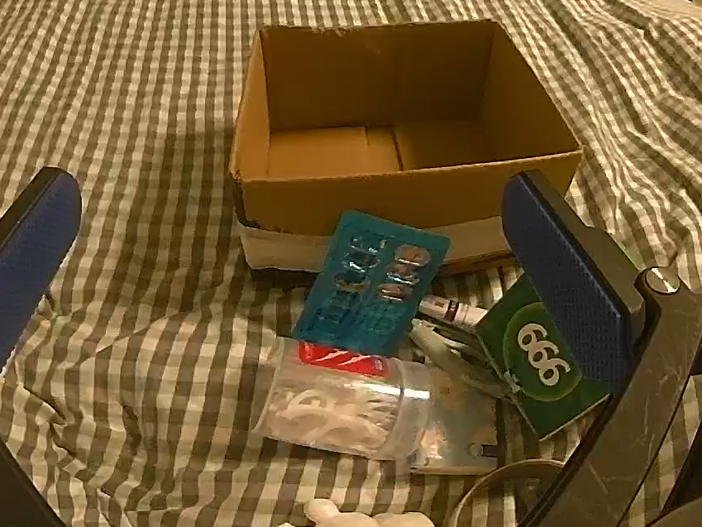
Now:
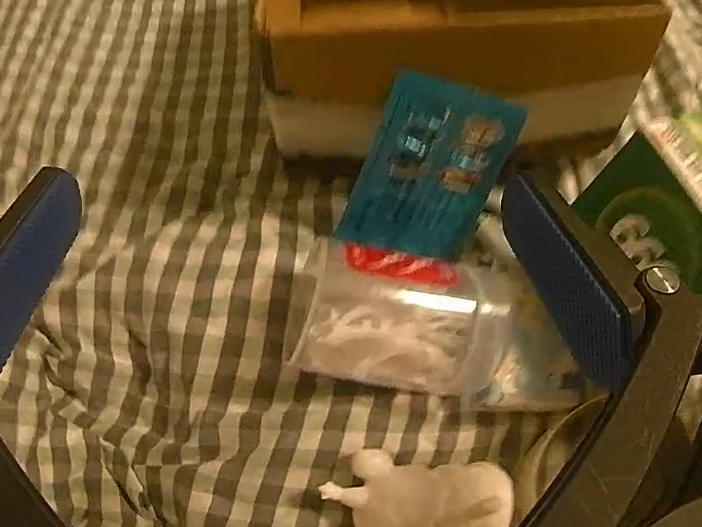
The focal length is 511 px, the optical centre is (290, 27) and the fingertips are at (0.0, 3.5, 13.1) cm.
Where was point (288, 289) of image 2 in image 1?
[254, 376]
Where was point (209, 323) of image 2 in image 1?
[190, 400]
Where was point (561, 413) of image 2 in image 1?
[481, 476]
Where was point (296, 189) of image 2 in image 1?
[262, 296]
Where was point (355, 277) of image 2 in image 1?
[306, 368]
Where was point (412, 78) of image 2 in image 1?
[354, 217]
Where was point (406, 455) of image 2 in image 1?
[350, 505]
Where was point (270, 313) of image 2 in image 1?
[239, 394]
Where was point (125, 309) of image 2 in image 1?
[120, 387]
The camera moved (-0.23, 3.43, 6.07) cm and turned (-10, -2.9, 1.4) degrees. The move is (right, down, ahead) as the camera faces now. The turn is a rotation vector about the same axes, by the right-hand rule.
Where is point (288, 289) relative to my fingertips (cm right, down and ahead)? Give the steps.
Match in image 1: (254, 376)
Lens distortion: too large to triangulate
Estimated depth ≈ 22.0 cm
Right of the camera ≈ -0.1 cm
Down from the camera ≈ 12.5 cm
From the fingertips = (right, down, depth) - fingertips = (-0.1, 12.5, 22.0) - (0.0, 3.5, 13.1) = (-0.1, 9.0, 8.9) cm
Would the fingertips close on that exact spot? no
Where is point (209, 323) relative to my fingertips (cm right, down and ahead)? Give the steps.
Match in image 1: (190, 400)
Lens distortion: too large to triangulate
Estimated depth ≈ 20.5 cm
Right of the camera ≈ -3.7 cm
Down from the camera ≈ 13.6 cm
From the fingertips = (right, down, depth) - fingertips = (-3.7, 13.6, 20.5) - (0.0, 3.5, 13.1) = (-3.7, 10.1, 7.4) cm
Would the fingertips close on that exact spot? no
